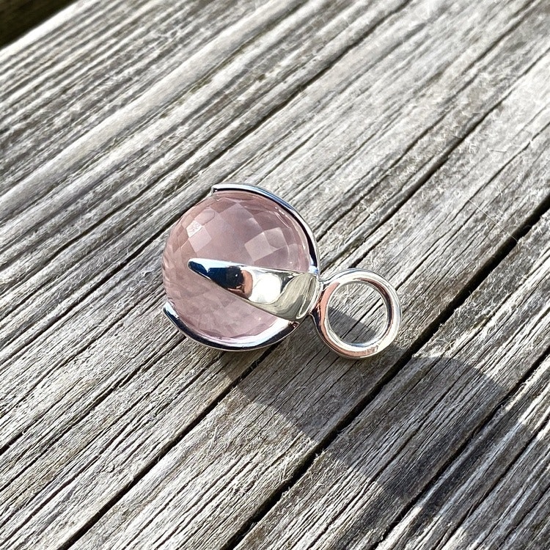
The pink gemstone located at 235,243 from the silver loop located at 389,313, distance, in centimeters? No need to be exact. Looks like 2 centimeters.
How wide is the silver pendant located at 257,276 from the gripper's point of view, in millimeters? Somewhere near 15 millimeters.
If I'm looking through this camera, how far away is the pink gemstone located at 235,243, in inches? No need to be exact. The pink gemstone located at 235,243 sits about 3 inches away.
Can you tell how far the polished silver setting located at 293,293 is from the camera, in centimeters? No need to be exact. Close to 8 centimeters.
